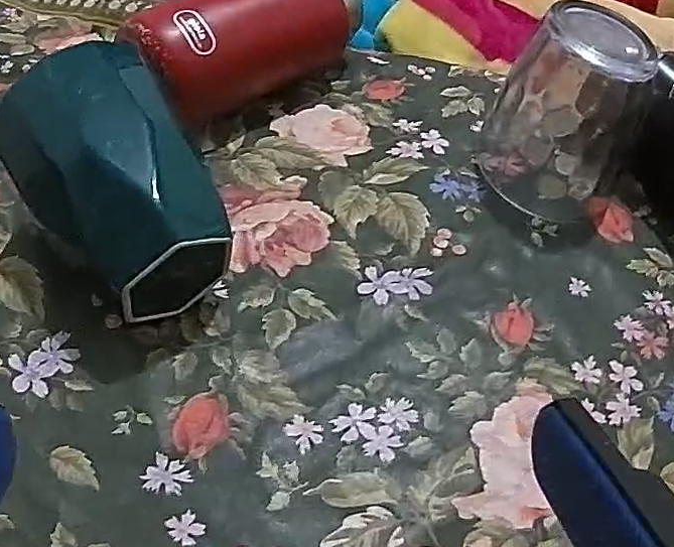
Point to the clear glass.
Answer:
(563,114)

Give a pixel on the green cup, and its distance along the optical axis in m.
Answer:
[112,175], 0.183 m

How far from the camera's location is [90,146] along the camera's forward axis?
18.4 cm

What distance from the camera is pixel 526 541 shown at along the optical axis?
0.615ft

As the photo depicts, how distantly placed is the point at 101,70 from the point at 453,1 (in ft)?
1.357

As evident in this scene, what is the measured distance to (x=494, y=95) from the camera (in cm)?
32.6

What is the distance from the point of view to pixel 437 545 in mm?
184

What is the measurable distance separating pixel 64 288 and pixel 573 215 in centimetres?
22.3

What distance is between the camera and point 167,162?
0.193 metres

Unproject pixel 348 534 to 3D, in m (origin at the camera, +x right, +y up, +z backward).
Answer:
(0.005, -0.082, -0.184)

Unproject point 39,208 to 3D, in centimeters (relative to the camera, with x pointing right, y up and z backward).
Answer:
(-10.2, 2.2, -19.5)

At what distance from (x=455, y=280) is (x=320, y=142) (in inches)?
3.79

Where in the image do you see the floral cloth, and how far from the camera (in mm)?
[273, 385], 212 mm

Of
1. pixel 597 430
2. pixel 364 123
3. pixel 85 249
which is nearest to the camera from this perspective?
pixel 597 430

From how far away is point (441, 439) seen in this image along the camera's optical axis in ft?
0.678

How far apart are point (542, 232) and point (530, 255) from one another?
16mm

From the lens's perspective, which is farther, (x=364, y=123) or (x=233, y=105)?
(x=364, y=123)

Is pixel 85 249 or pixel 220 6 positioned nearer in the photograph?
pixel 85 249

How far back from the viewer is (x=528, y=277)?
25.4cm

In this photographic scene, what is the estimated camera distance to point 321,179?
27.6 cm
